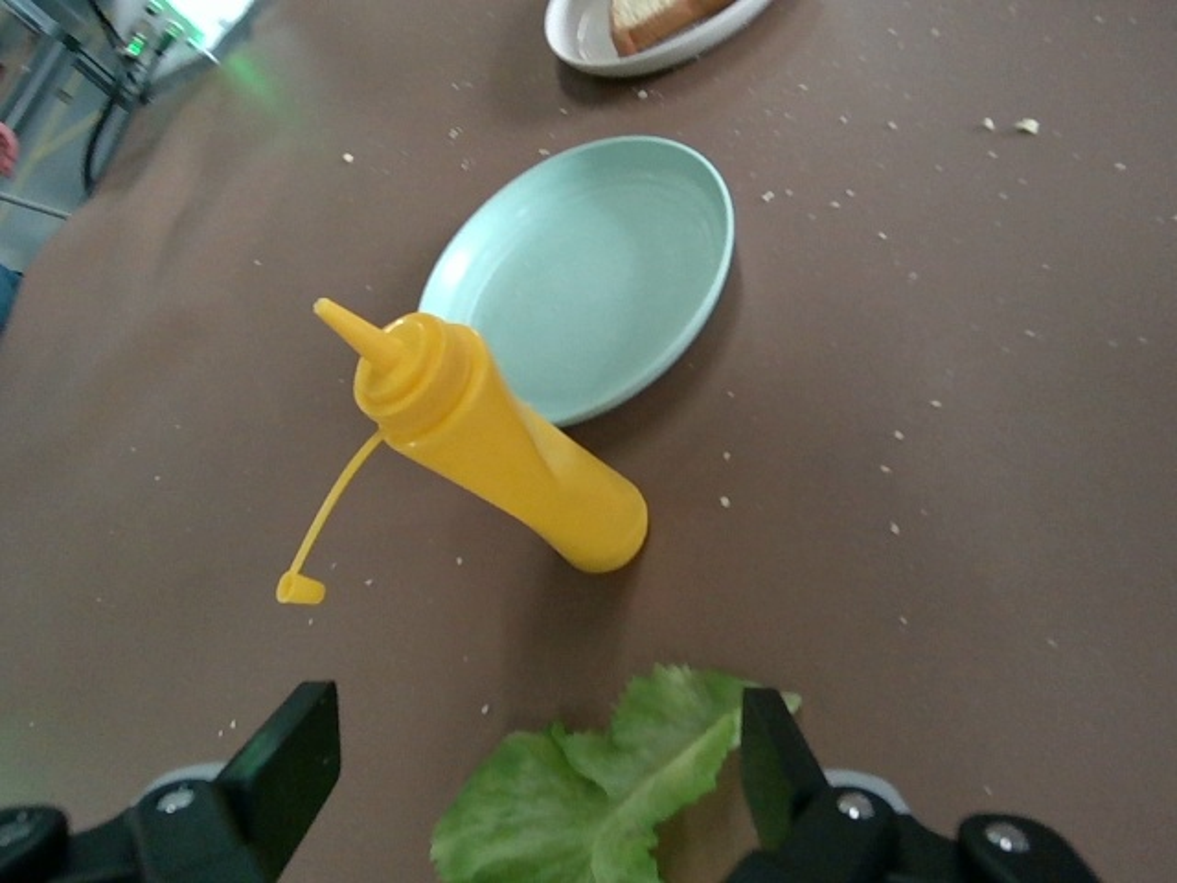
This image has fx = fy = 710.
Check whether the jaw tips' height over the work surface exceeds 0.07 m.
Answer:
yep
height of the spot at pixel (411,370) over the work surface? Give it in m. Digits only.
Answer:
0.16
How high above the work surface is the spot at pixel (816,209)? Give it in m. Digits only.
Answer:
0.00
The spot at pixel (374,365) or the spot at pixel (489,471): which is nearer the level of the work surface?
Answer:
spot at pixel (489,471)
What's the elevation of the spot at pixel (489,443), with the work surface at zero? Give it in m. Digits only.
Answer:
0.12
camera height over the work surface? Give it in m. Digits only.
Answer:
0.28
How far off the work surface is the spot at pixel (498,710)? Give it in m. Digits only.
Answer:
0.00
